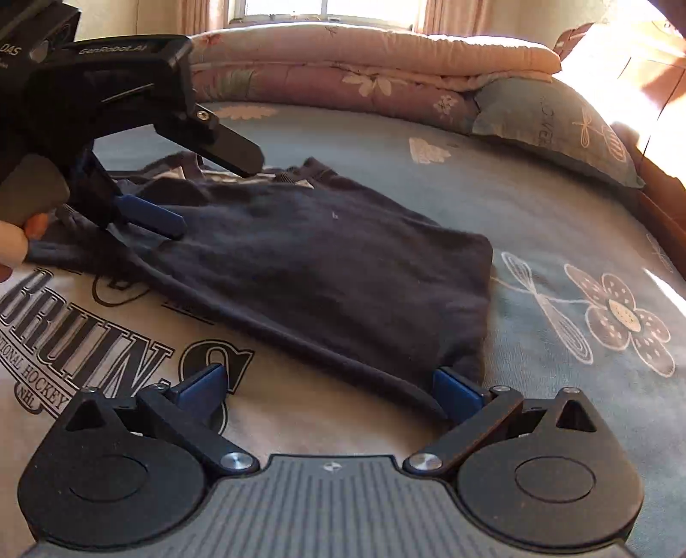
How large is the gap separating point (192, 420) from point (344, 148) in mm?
444

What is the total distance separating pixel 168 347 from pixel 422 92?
2.391 feet

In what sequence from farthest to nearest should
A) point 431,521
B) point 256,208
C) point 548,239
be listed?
point 548,239 > point 256,208 > point 431,521

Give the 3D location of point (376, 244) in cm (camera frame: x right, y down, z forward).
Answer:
(3.1, -3.6, 21.8)

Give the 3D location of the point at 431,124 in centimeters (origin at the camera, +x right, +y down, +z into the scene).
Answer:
(22.5, -38.8, 62.9)

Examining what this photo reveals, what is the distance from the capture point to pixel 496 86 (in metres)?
0.532

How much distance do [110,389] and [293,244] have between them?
5.70 inches

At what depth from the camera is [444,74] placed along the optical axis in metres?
0.589

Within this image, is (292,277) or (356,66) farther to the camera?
(356,66)

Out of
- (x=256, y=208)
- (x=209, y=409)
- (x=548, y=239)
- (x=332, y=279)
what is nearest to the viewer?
(x=209, y=409)

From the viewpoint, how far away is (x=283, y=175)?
312 millimetres

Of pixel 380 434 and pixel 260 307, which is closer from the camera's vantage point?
pixel 380 434

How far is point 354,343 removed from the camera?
0.157 meters

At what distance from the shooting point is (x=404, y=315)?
17.4 centimetres

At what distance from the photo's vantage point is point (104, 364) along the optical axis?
143mm

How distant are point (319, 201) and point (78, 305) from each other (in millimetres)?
207

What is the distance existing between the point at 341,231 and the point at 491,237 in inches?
6.12

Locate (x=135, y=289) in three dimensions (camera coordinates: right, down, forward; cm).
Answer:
(-13.4, -0.4, 18.8)

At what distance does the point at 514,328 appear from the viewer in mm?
189

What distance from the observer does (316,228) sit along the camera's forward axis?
0.228 meters

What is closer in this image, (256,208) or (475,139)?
(256,208)

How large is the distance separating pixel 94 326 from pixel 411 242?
22.9cm

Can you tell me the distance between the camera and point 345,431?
0.428 feet
